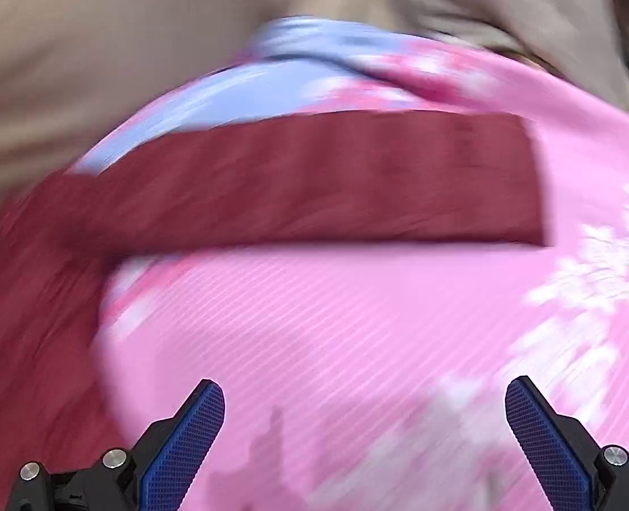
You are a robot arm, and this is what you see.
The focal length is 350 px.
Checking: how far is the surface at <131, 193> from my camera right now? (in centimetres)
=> 30.5 cm.
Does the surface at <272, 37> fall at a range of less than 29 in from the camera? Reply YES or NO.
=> YES.
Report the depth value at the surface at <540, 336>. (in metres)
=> 0.139 m.
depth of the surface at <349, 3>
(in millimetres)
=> 403 mm.
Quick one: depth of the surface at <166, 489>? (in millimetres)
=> 67 mm.
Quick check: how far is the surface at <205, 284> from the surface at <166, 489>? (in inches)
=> 6.9 in.
